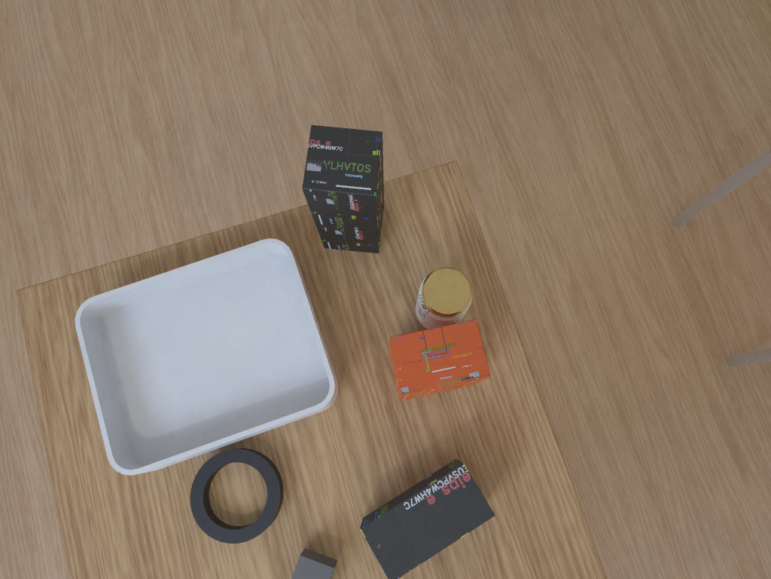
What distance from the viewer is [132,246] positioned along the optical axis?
63.80 inches

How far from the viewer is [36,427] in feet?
4.999

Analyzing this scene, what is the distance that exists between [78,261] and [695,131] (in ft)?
5.527

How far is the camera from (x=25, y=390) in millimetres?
1543

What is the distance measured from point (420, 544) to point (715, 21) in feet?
5.734

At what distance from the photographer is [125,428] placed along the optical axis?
768mm

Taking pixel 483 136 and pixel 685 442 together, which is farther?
pixel 483 136

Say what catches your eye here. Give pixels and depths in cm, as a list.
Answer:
- box [345,187]: 61.1 cm
- jar [443,298]: 68.5 cm

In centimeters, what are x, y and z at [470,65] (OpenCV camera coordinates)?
(23.9, -62.7, 172.6)

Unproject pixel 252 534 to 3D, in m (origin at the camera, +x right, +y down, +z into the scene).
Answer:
(-0.155, 0.286, 0.721)

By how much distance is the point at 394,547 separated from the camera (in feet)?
2.179

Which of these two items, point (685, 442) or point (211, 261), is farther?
point (685, 442)

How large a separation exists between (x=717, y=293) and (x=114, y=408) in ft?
4.758

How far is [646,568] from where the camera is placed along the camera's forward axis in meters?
1.446

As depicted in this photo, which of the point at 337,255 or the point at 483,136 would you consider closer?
the point at 337,255

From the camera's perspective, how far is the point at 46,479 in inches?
58.95

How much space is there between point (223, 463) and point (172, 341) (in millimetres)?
171

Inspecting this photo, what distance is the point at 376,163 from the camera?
0.616 metres
